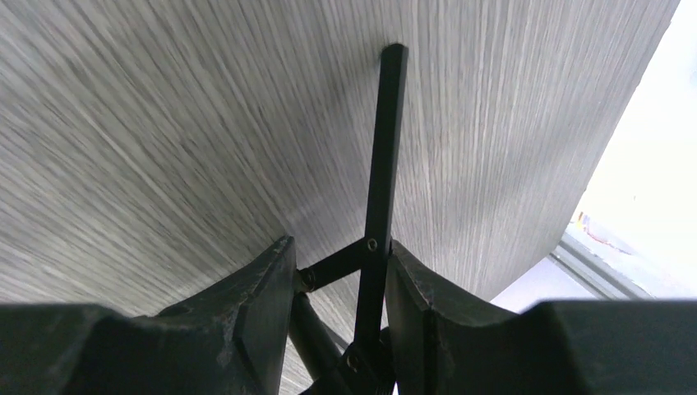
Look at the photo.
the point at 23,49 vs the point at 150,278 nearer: The point at 23,49
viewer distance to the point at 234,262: 14.0 centimetres
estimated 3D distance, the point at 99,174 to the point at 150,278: 4.5 centimetres
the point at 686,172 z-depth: 28.2 centimetres
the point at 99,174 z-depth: 9.2 centimetres
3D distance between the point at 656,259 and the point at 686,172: 11.3 centimetres
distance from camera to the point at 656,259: 35.1 centimetres
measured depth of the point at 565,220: 39.1 centimetres
